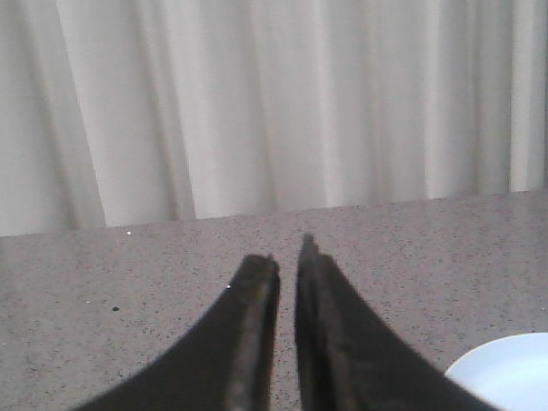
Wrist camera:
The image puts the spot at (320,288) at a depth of 0.10 m.
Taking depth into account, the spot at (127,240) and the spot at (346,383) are 0.68 m apart.
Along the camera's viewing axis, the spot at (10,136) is 0.74 m out.
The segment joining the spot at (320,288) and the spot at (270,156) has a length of 0.65 m.
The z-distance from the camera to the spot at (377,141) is 0.72 m.
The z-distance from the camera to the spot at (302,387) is 0.11 m.
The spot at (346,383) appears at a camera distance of 0.07 m.
